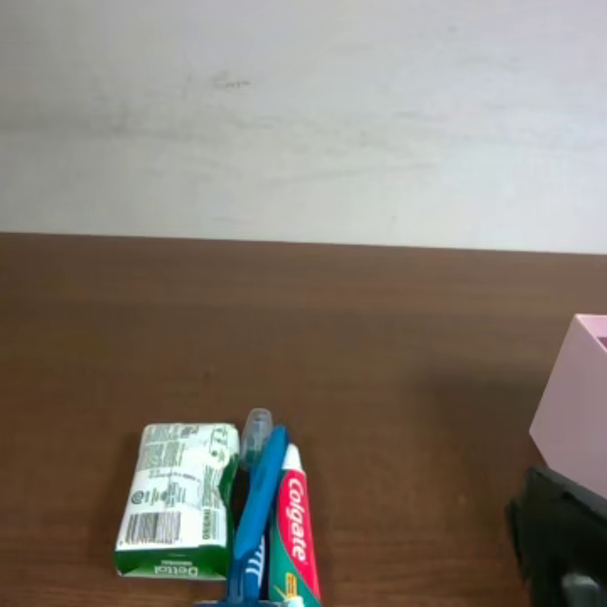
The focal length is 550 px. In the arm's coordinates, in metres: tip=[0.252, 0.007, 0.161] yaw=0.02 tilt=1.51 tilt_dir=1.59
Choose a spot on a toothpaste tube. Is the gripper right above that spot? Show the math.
Toothpaste tube: at (292, 557)
Where the gripper would land: below the picture
Gap right in the picture: about 0.024 m
Gap up in the picture: about 0.099 m
Picture right, in the arm's axes = (cos(yaw), sin(yaw)) = (cos(0.02), sin(0.02)) = (1.000, 0.020)
Picture up, in the arm's axes = (-sin(yaw), cos(yaw)) = (-0.020, 1.000)
Move = gap right * picture right + gap up * picture up = 0.024 * (1.000, 0.020) + 0.099 * (-0.020, 1.000) = (0.022, 0.099) m
Target = tip + move = (0.252, 0.007) + (0.022, 0.099) = (0.274, 0.106) m
Distance to move = sqrt(0.022^2 + 0.099^2) = 0.101 m
Lined up (within 0.02 m)? 0.101 >= 0.02, so no
